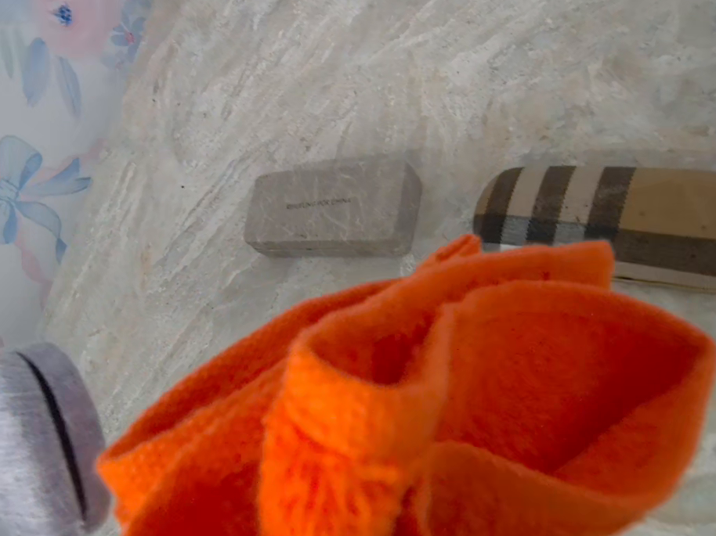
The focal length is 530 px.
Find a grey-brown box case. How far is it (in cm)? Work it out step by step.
Pixel: (331, 207)
Edges: (332, 257), (333, 161)
Apparent size = √((333 − 332)² + (257 − 161)²) = 96 px
Physical size ≈ 7.7 cm
Distance = focal length × physical size / apparent size = 530 × 7.7 / 96 = 42.5 cm
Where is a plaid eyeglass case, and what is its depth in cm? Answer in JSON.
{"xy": [653, 221], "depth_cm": 29.8}
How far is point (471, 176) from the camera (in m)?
0.411
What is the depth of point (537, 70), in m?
0.401
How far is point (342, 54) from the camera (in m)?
0.528
